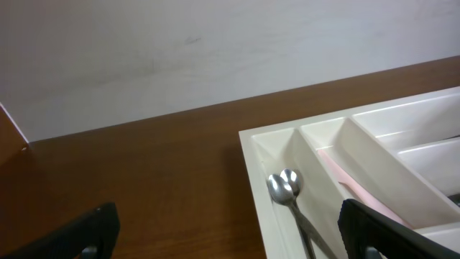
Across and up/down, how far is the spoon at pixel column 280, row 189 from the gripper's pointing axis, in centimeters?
Right: 6.6 cm, then down: 13.3 cm.
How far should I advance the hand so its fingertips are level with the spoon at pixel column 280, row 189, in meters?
0.170 m.
